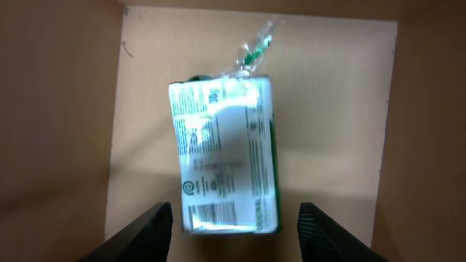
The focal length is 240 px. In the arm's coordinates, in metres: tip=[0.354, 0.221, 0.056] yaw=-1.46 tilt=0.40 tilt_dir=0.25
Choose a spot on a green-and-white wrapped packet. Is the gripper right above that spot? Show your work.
Green-and-white wrapped packet: pixel (226, 157)
Spot straight below the gripper: (234, 193)
Gap right in the picture ≈ -0.004 m
Gap up in the picture ≈ 0.019 m
Picture right, in the arm's axes = (cos(yaw), sin(yaw)) = (cos(-1.46), sin(-1.46)) = (0.111, -0.994)
Picture up, in the arm's axes = (-sin(yaw), cos(yaw)) = (0.994, 0.111)
Move = gap right × picture right + gap up × picture up = -0.004 × (0.111, -0.994) + 0.019 × (0.994, 0.111) = (0.018, 0.006) m
New position = tip + move = (0.354, 0.221) + (0.018, 0.006) = (0.372, 0.227) m
Length of the move = √(0.018² + 0.006²) = 0.019 m
Lined up (within 0.02 m)? 0.019 < 0.02, so yes
